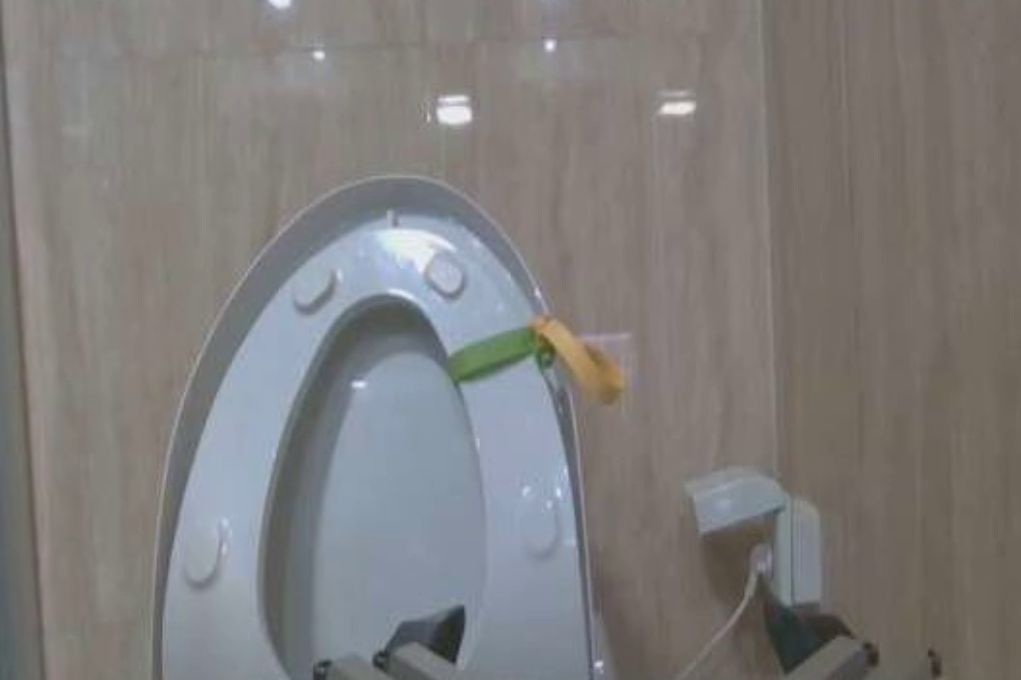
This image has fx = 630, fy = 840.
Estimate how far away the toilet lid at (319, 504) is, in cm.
56.7
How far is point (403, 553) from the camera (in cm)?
62.0
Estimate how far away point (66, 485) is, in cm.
87.9
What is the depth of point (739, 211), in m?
0.92
